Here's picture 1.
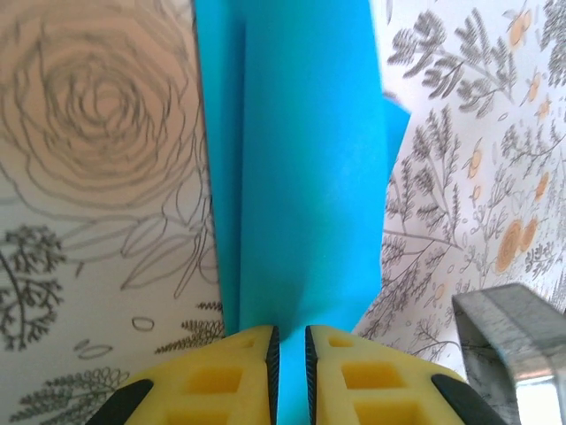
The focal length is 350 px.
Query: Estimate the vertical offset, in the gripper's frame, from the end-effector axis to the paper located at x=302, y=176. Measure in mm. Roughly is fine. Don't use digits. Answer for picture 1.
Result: Forty-one millimetres up.
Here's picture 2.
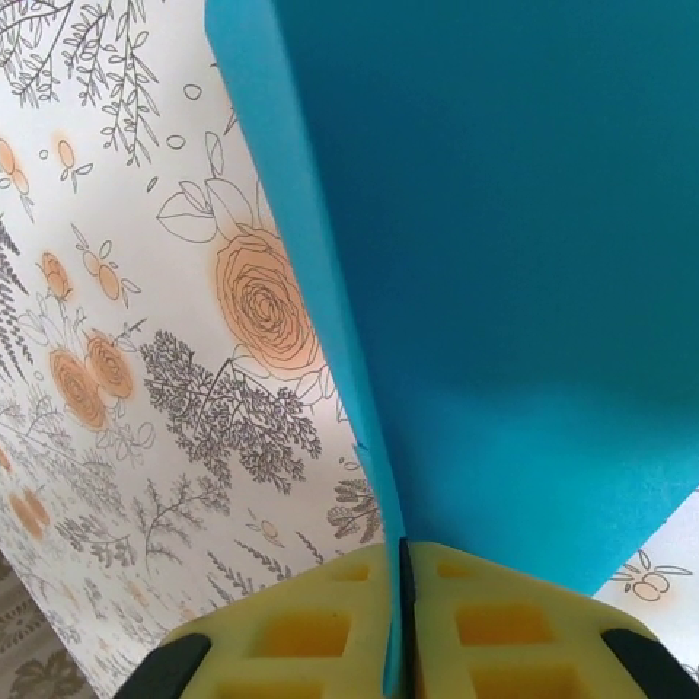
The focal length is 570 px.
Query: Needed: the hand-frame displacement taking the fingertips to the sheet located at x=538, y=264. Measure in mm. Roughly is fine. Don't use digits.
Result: Twenty-two millimetres to the right, forty-five millimetres up, twenty millimetres forward.
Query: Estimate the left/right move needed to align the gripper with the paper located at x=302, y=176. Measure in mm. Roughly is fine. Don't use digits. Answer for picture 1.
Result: Two millimetres to the right.
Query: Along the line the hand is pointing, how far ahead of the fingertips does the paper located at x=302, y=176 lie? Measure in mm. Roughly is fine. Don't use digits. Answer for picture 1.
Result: Fifteen millimetres.
